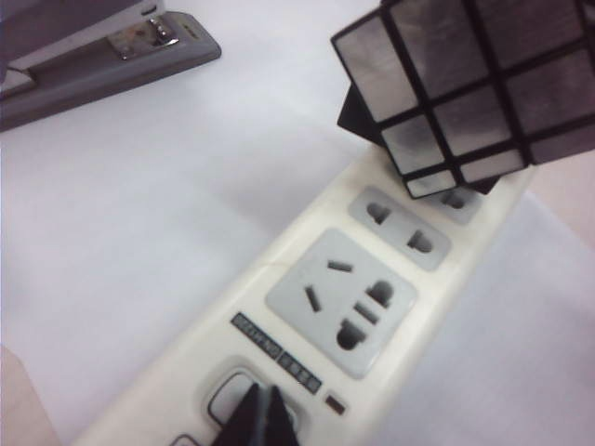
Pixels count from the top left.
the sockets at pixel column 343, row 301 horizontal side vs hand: Right
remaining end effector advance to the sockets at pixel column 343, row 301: 3.2 centimetres
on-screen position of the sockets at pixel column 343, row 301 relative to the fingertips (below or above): Above
